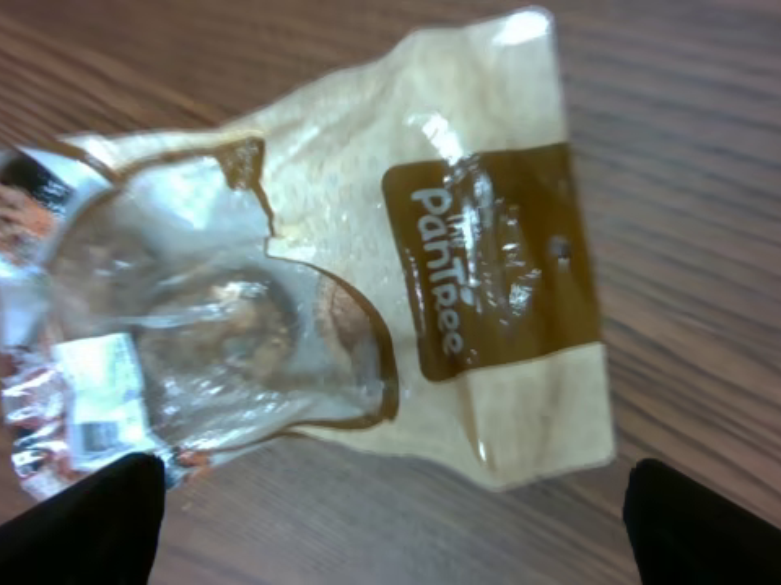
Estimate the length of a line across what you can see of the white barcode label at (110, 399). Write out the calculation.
Real size ≈ 2.8 cm
Edges: (70, 408), (140, 394)
Apparent size = √((140 − 70)² + (408 − 394)²) = 71 px
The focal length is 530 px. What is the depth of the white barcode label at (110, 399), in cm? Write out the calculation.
Distance from the camera = focal length × real size ÷ apparent size = 530 × 2.8 ÷ 71 = 20.9 cm
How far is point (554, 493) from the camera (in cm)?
19.2
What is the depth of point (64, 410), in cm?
20.3
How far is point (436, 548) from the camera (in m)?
0.20
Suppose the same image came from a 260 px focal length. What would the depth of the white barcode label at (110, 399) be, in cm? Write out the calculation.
Distance from the camera = focal length × real size ÷ apparent size = 260 × 2.8 ÷ 71 = 10.3 cm
